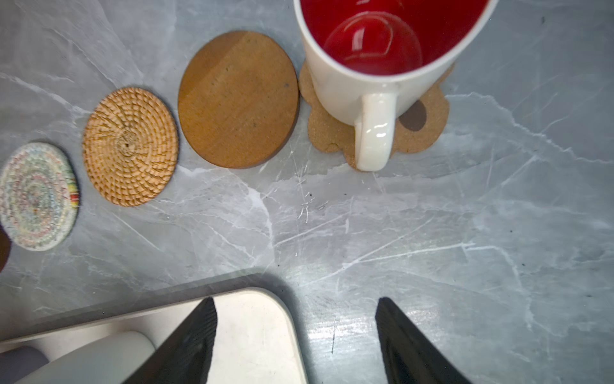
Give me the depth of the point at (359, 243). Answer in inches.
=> 6.9 in.
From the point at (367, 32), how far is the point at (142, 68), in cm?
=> 21.2 cm.
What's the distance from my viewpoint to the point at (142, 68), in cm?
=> 21.2 cm.
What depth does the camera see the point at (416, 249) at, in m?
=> 0.169 m.
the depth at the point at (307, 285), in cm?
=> 18.4 cm.
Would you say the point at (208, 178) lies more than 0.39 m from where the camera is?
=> No.
